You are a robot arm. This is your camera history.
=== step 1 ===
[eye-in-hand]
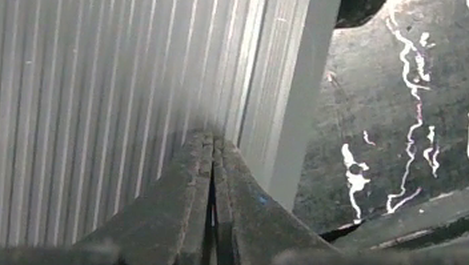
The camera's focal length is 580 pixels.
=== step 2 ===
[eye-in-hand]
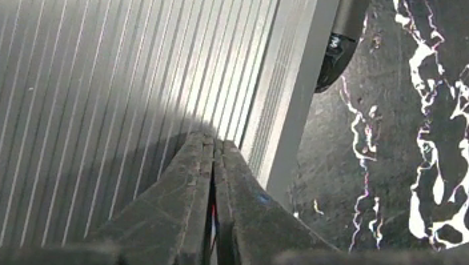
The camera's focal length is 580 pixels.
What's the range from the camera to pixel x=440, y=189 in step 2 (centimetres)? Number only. 30.6
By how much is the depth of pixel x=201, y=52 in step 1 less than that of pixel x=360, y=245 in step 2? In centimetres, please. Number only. 14.6
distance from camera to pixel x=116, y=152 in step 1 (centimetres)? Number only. 15.7
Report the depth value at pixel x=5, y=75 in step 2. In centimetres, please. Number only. 13.1
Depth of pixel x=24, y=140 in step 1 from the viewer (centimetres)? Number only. 15.0
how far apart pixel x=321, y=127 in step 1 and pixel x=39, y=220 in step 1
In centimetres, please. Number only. 15.1
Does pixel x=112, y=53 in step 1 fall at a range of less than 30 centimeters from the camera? yep
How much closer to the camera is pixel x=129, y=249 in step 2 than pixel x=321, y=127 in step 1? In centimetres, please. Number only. 19.5
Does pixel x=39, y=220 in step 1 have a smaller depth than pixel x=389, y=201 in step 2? yep
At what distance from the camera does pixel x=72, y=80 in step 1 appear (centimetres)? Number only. 14.7
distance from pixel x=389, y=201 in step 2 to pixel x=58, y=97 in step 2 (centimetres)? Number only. 20.6
